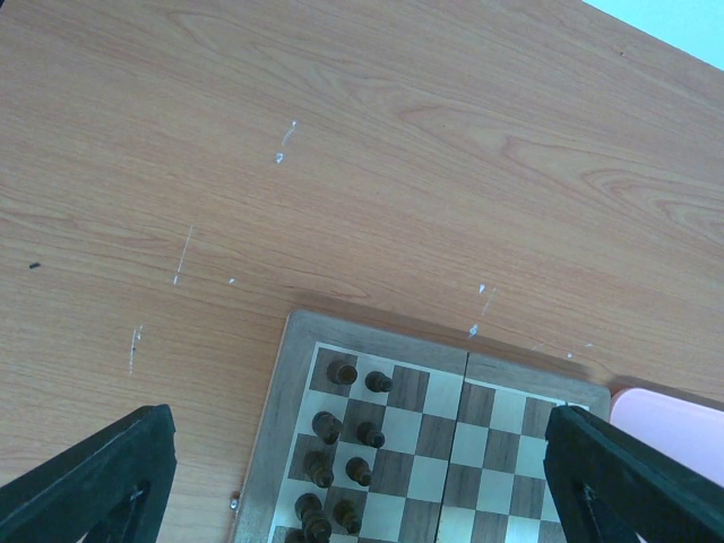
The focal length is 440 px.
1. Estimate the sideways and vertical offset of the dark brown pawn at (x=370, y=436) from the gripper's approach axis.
right 0.7 cm; down 16.1 cm
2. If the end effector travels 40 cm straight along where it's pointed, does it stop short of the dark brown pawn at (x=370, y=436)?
nope
